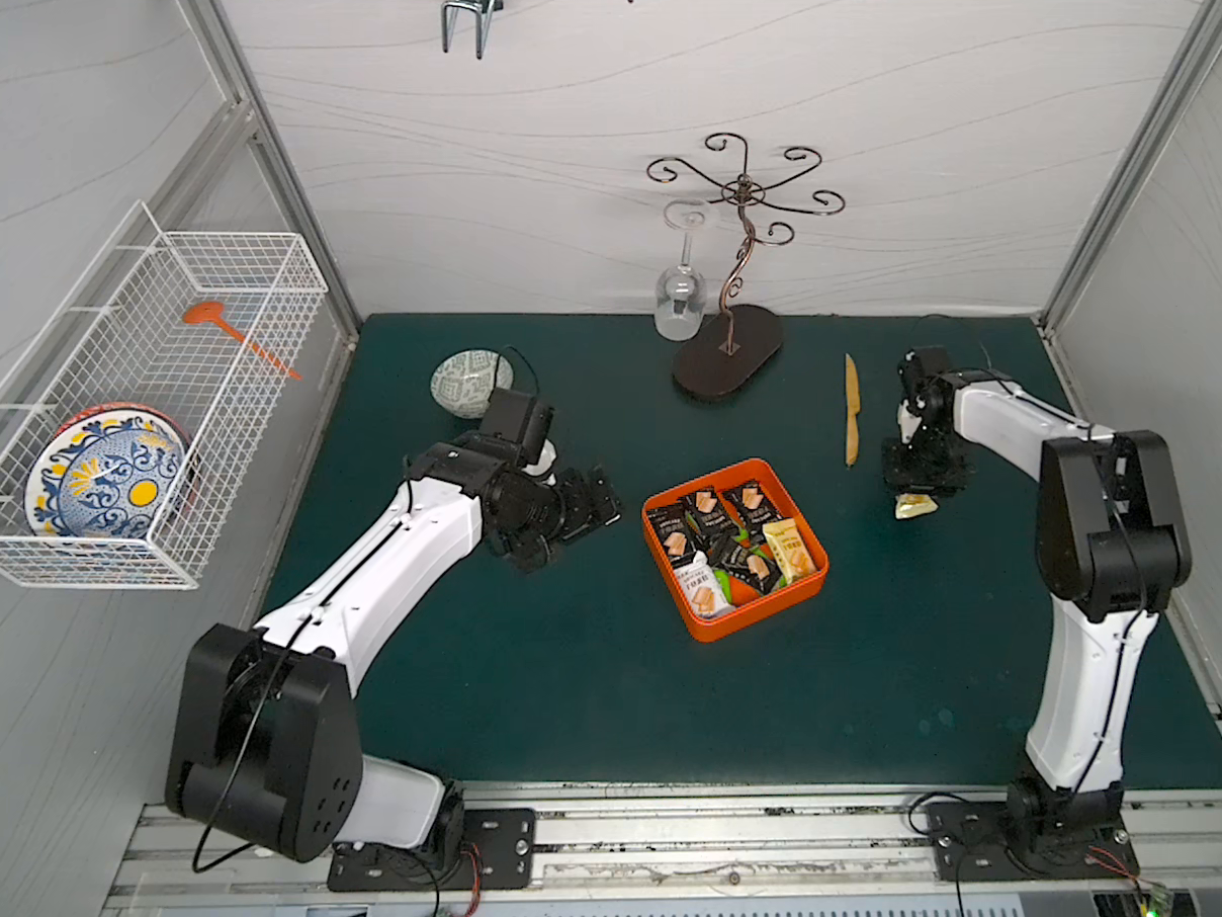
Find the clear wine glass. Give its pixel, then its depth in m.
(682, 297), 0.972 m
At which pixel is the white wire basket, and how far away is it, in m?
(117, 447), 0.634 m
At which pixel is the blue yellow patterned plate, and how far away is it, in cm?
(106, 472), 63.2 cm
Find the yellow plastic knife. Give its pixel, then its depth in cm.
(853, 388), 114.4 cm
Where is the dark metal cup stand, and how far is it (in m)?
(735, 340), 1.166 m
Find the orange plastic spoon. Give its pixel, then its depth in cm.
(203, 313), 79.3 cm
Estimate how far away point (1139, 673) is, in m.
0.606
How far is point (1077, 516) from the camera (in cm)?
56.5
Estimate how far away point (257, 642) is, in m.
0.442
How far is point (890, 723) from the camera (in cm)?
83.4
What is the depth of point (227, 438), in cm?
64.9
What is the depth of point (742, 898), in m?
0.725
